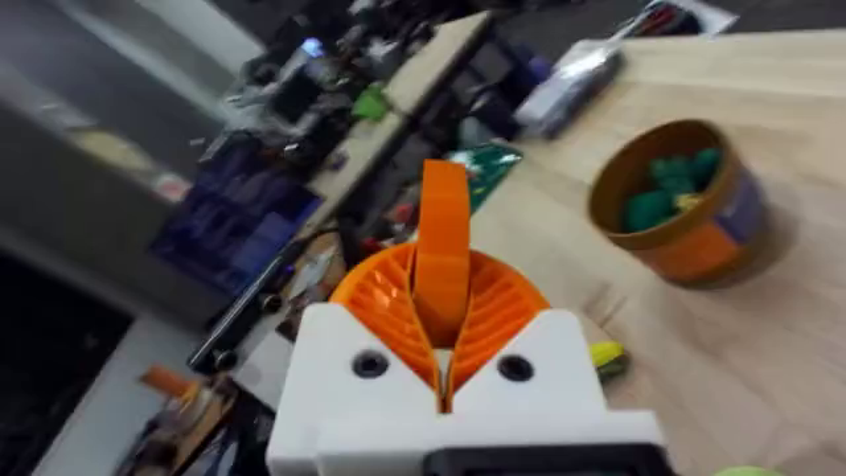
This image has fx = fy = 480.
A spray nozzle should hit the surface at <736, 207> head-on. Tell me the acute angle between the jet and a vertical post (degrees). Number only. 84
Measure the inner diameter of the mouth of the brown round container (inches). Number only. 5
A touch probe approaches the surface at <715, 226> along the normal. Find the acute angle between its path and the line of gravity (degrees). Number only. 82
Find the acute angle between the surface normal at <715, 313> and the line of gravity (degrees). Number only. 0
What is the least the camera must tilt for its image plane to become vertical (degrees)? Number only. 23
